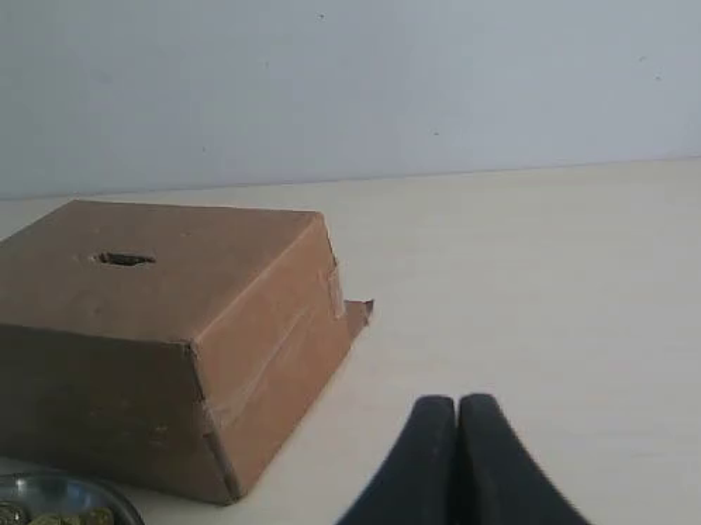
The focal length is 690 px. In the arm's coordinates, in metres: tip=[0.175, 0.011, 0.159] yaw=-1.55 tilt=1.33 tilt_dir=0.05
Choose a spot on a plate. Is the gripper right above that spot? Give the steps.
Plate: pixel (124, 520)
Where the gripper would land: below the picture
Offset right in the picture ≈ -0.176 m
Offset up in the picture ≈ 0.128 m
Picture right, in the arm's axes = (cos(yaw), sin(yaw)) = (cos(-1.55), sin(-1.55)) = (0.021, -1.000)
Picture up, in the arm's axes = (-sin(yaw), cos(yaw)) = (1.000, 0.021)
Move = offset right × picture right + offset up × picture up = -0.176 × (0.021, -1.000) + 0.128 × (1.000, 0.021) = (0.124, 0.179) m
Target = tip + move = (0.175, 0.011) + (0.124, 0.179) = (0.299, 0.190) m
Length of the move = √(0.124² + 0.179²) = 0.218 m
Lined up (within 0.02 m)? 0.218 ≥ 0.02, so no
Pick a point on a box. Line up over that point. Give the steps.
Box: pixel (169, 351)
Where the gripper would land: below the picture
Offset right in the picture ≈ -0.136 m
Offset up in the picture ≈ 0.154 m
Picture right, in the arm's axes = (cos(yaw), sin(yaw)) = (cos(-1.55), sin(-1.55)) = (0.021, -1.000)
Picture up, in the arm's axes = (-sin(yaw), cos(yaw)) = (1.000, 0.021)
Move = offset right × picture right + offset up × picture up = -0.136 × (0.021, -1.000) + 0.154 × (1.000, 0.021) = (0.151, 0.139) m
Target = tip + move = (0.175, 0.011) + (0.151, 0.139) = (0.326, 0.150) m
Length of the move = √(0.151² + 0.139²) = 0.205 m
Lined up before moving (within 0.02 m)? 0.205 ≥ 0.02, so no
